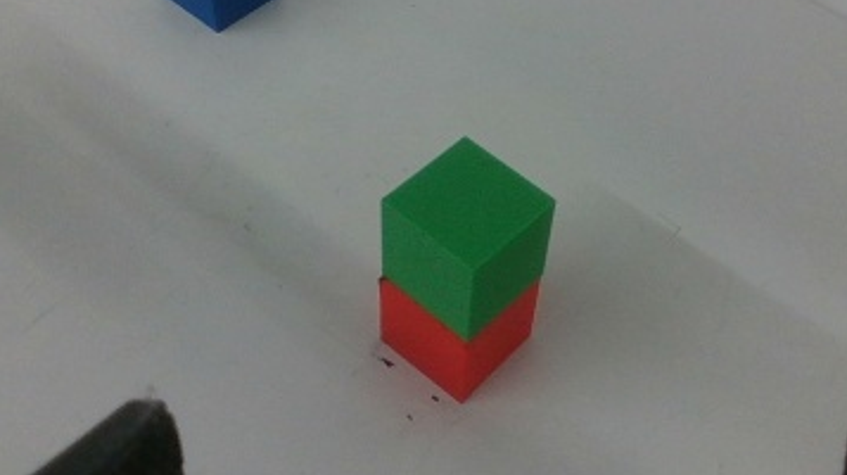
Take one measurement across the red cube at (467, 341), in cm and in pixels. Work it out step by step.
True size ≈ 6.5 cm
Edge pixels: (382, 340), (522, 342)
Size in pixels = √((522 - 382)² + (342 - 340)²) = 140 px
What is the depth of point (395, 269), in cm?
44.7
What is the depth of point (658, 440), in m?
0.48
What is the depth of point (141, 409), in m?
0.11
